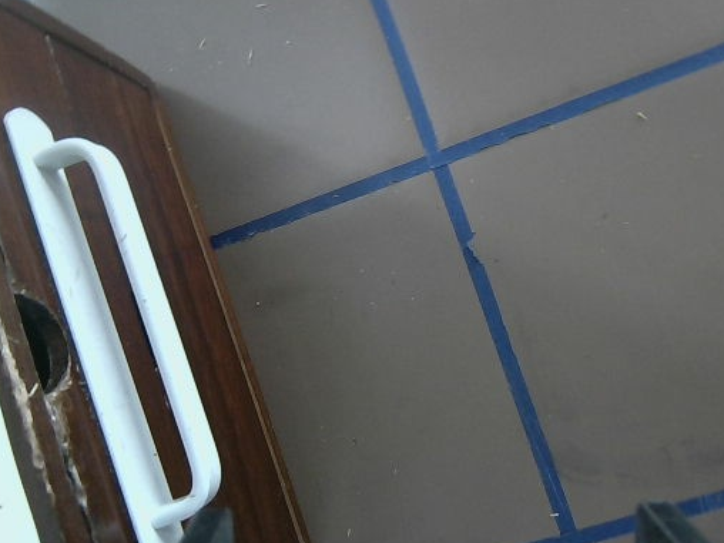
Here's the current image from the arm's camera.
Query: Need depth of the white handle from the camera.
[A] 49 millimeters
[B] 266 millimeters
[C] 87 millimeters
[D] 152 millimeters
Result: B
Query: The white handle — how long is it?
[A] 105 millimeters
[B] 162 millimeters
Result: B
